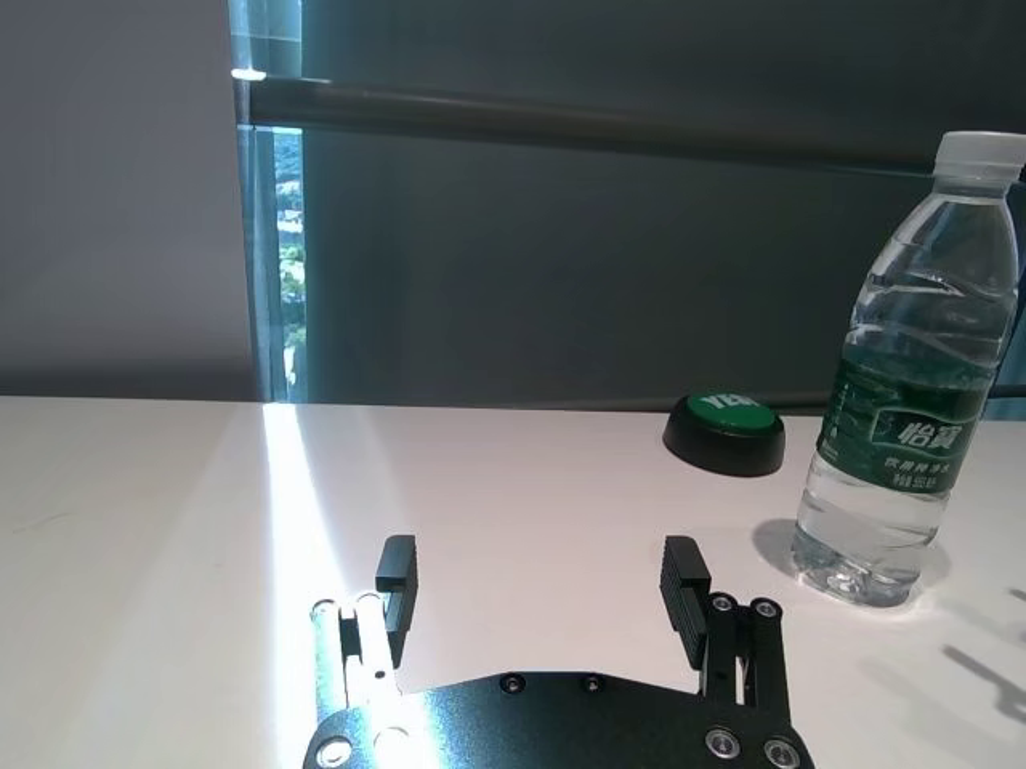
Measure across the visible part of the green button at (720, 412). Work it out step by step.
True span ≈ 6.2 cm
Edges: (691, 412), (773, 412)
Apparent span = 773 - 691 = 82 px
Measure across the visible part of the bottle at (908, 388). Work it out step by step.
True span ≈ 22.3 cm
Edges: (839, 596), (994, 134)
Apparent span = √((994 - 839)² + (596 - 134)²) = 487 px
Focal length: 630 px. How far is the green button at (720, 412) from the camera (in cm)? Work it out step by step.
Distance = focal length · true span / apparent span = 630 · 6.2 / 82 = 47.6 cm
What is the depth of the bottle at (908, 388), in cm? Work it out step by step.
Distance = focal length · true span / apparent span = 630 · 22.3 / 487 = 28.8 cm
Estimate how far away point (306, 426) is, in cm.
46.0
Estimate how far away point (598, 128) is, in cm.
67.1
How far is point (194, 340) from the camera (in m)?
0.516
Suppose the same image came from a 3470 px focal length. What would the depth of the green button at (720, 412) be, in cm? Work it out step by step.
Distance = focal length · true span / apparent span = 3470 · 6.2 / 82 = 262.4 cm
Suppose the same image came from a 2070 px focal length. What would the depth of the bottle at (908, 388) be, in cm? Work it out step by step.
Distance = focal length · true span / apparent span = 2070 · 22.3 / 487 = 94.8 cm
